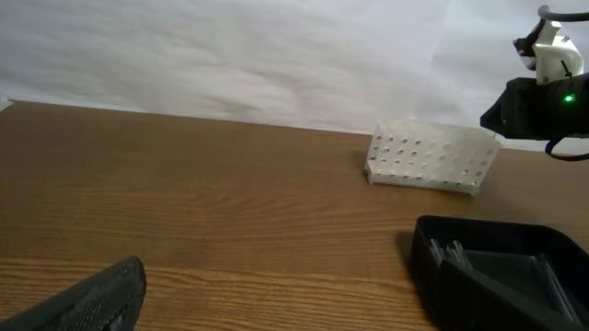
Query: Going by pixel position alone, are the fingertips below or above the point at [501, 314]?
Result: above
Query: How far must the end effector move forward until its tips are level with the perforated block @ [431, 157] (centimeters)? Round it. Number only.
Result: 35
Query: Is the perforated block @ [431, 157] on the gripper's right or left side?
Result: right
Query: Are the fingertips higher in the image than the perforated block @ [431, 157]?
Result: no
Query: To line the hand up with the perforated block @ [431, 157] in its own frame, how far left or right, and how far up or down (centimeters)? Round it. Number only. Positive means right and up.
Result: [21, -12]
